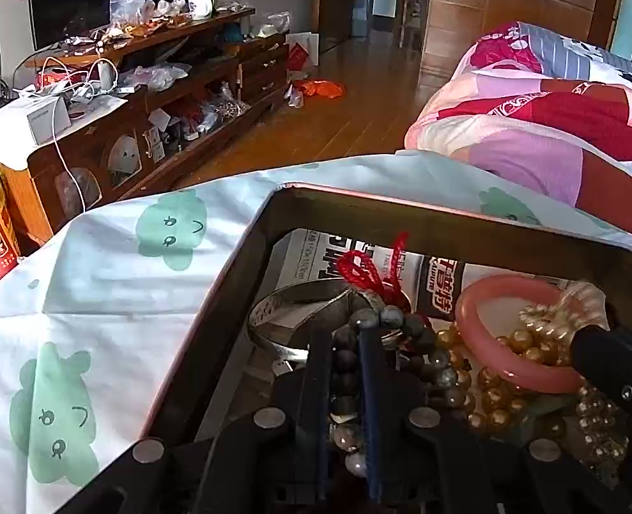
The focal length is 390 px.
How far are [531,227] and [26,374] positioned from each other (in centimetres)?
24.7

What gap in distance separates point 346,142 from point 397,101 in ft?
2.298

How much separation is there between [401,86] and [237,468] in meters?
2.586

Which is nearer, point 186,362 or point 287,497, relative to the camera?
point 287,497

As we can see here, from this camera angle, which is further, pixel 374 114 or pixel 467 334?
pixel 374 114

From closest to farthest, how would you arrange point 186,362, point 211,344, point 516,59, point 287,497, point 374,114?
point 287,497
point 186,362
point 211,344
point 516,59
point 374,114

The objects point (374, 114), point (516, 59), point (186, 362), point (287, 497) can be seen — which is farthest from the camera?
point (374, 114)

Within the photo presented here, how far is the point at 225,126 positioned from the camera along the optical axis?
1471 mm

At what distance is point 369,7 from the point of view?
10.781 ft

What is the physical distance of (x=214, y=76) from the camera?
1.320 m

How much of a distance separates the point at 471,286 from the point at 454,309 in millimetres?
16

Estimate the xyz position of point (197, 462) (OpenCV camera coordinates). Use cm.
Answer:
(-2.5, 4.3, 7.2)

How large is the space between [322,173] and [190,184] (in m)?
1.169

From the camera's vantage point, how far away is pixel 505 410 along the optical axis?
0.133m

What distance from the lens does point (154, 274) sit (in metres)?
0.188

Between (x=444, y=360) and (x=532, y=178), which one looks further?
(x=532, y=178)

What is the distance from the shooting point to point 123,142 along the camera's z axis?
1.042 m

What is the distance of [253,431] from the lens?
0.074 metres

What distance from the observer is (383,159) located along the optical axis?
0.887 feet

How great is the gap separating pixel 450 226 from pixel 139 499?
167 mm

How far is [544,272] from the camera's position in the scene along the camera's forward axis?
18.5 cm

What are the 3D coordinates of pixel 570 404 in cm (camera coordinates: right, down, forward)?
(10.0, 6.0, 12.4)

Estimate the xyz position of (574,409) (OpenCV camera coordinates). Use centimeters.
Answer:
(10.1, 6.2, 12.3)
